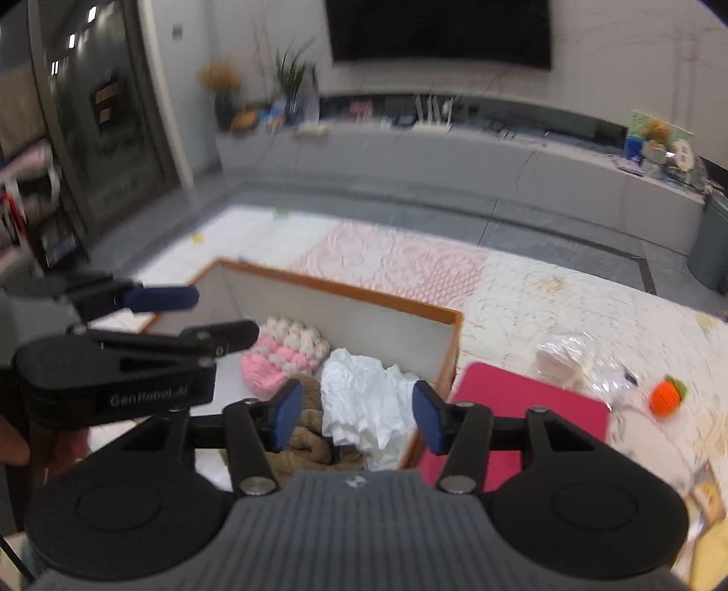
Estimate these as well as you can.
nearer the camera? the point at 582,100 or the point at 297,123
[A] the point at 582,100
[B] the point at 297,123
Answer: A
nearer the camera? the point at 209,68 or the point at 647,196
[A] the point at 209,68
[B] the point at 647,196
Answer: B
nearer the camera? the point at 603,238 or the point at 366,201
[A] the point at 366,201
[B] the point at 603,238
Answer: B
I want to know how far the point at 323,44 is from the camera.
[A] 155cm
[B] 328cm
Answer: A
